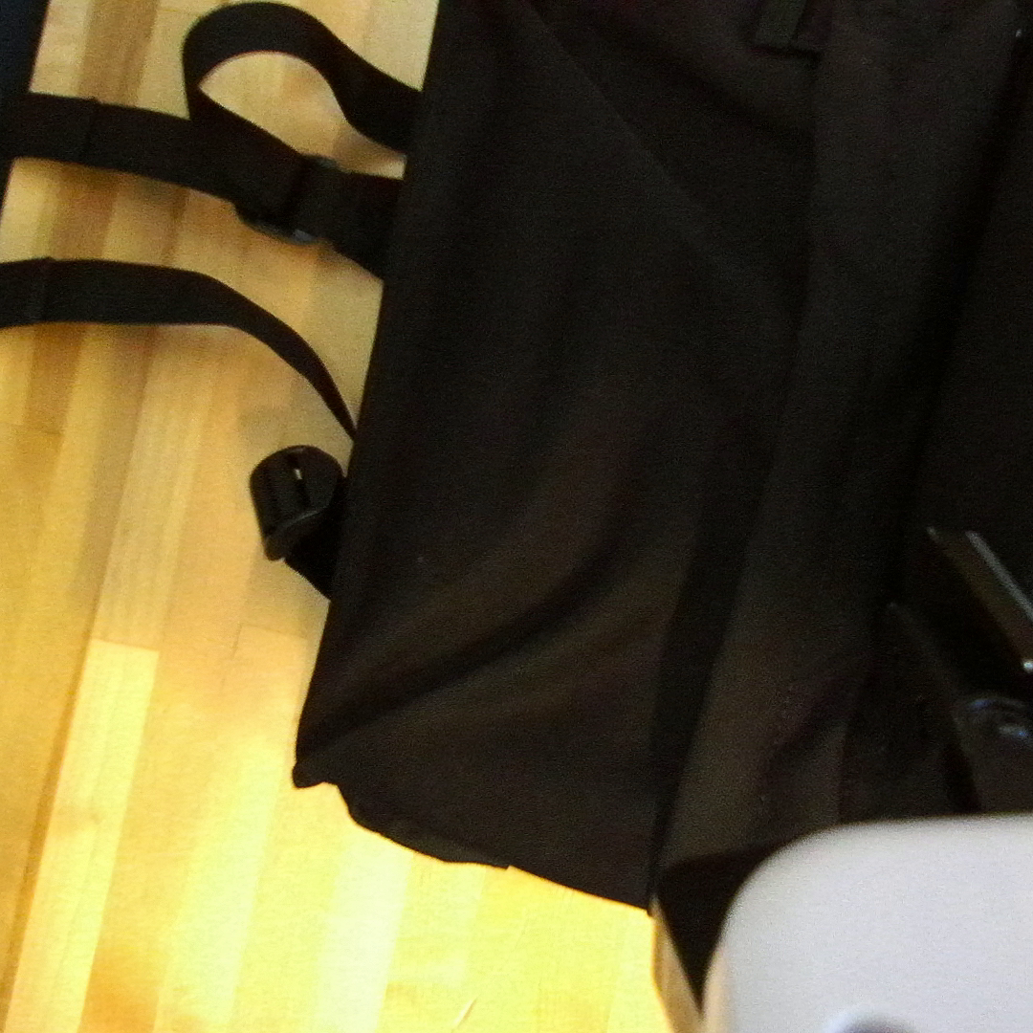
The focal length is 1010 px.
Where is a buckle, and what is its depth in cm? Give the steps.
Position in the image: (296, 503)
Endpoints: (287, 447), (310, 535)
Apparent span = √((310 − 287)² + (535 − 447)²) = 91 px
True span ≈ 3.0 cm
Depth = focal length × true span ÷ apparent span = 1010 × 3.0 ÷ 91 = 33.3 cm
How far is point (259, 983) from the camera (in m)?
0.380
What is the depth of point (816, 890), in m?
0.077
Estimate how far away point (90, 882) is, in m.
0.383
